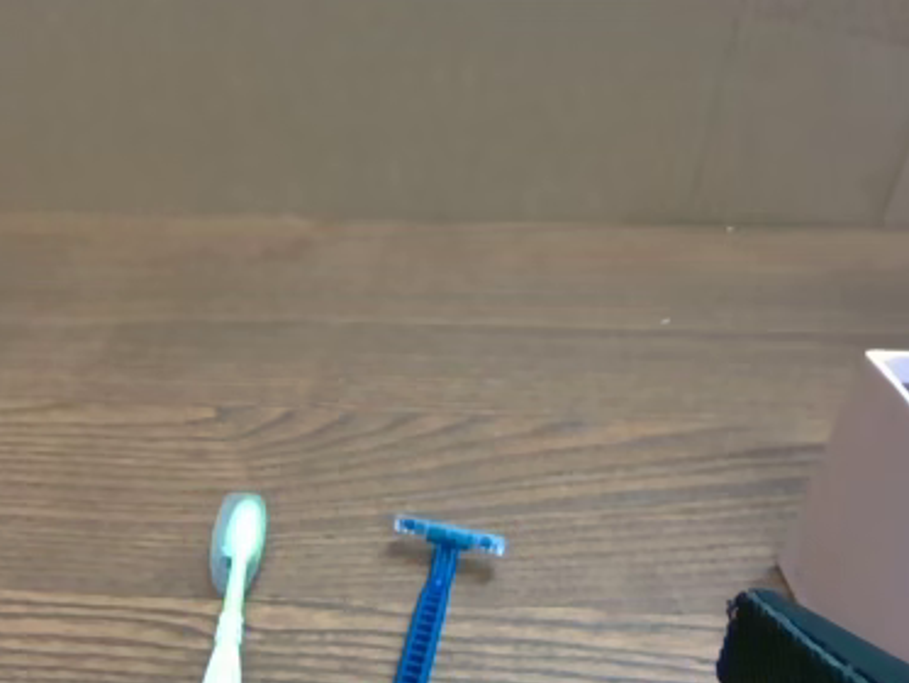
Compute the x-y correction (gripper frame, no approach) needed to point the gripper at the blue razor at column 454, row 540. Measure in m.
right 0.044 m, then down 0.135 m
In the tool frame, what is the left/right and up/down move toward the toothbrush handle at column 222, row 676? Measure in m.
left 0.038 m, then down 0.141 m
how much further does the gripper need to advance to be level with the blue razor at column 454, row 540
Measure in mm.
approx. 173 mm
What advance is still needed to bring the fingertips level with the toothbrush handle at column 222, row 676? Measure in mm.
approx. 112 mm
